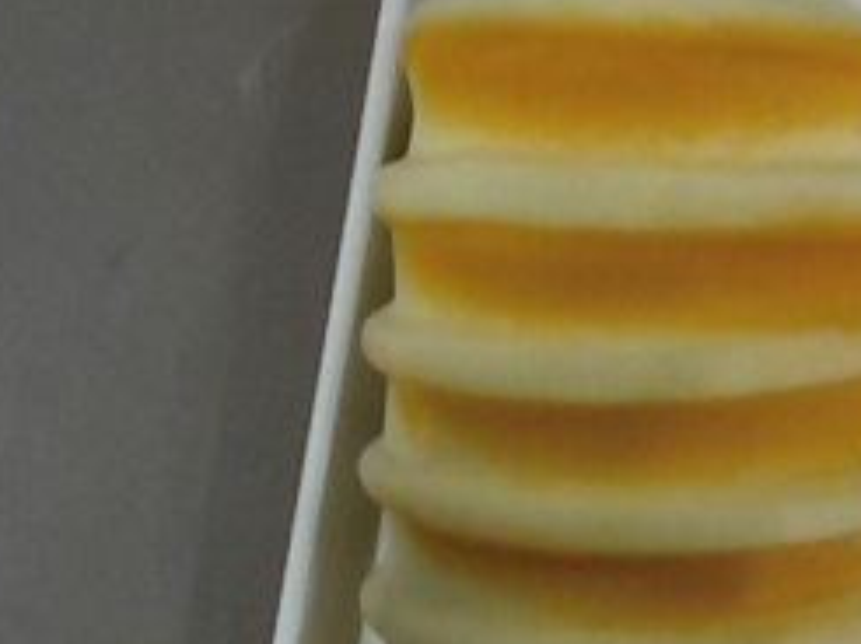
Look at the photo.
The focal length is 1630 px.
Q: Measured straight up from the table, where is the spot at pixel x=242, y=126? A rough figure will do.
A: 0 millimeters
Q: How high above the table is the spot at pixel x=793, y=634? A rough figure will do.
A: 44 millimeters
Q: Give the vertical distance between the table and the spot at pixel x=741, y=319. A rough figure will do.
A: 42 millimeters
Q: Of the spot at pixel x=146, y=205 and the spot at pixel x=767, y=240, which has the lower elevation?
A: The spot at pixel x=146, y=205
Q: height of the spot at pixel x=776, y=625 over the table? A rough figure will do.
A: 43 millimeters
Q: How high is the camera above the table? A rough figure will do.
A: 204 millimeters
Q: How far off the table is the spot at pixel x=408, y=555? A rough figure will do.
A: 30 millimeters
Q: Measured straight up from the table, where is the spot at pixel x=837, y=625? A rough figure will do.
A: 42 millimeters
